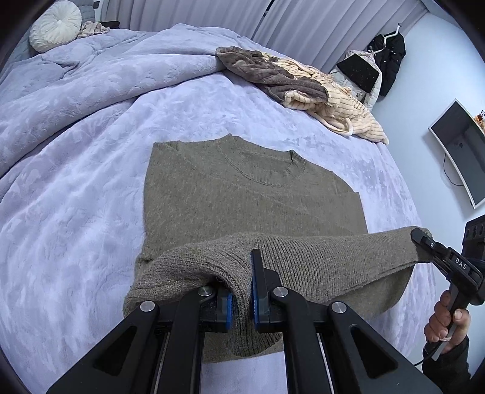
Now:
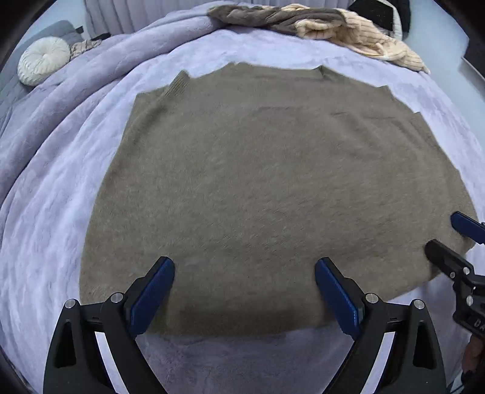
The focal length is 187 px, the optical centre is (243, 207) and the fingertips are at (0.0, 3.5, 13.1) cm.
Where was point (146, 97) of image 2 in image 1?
[162, 148]
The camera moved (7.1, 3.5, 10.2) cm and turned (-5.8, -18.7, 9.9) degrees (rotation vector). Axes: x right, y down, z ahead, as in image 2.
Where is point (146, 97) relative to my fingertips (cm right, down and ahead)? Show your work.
In image 1: (162, 148)
Lens distortion: too large to triangulate
Estimated depth ≈ 19.1 cm
Right of the camera ≈ -12.8 cm
Down from the camera ≈ -14.5 cm
Offset = (right, down, depth) - fingertips = (-12.8, -14.5, 19.1) - (0.0, 3.5, 13.1) = (-12.8, -18.0, 6.0) cm
If I closed now, would that point be between the fingertips? no
